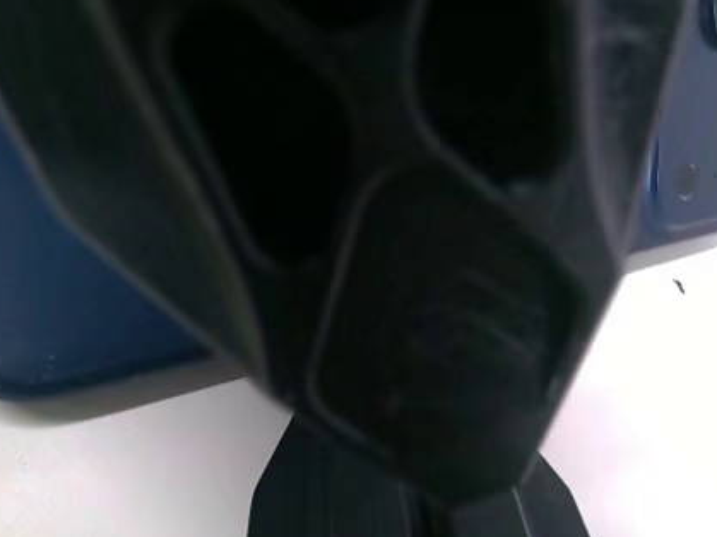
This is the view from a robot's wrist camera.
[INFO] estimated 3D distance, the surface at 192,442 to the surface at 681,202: 10 centimeters
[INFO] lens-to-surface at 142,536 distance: 9 centimeters
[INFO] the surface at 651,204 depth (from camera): 13 centimeters
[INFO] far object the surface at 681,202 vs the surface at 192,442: the surface at 681,202
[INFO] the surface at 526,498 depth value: 7 centimeters
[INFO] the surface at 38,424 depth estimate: 9 centimeters
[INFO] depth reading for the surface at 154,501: 9 centimeters
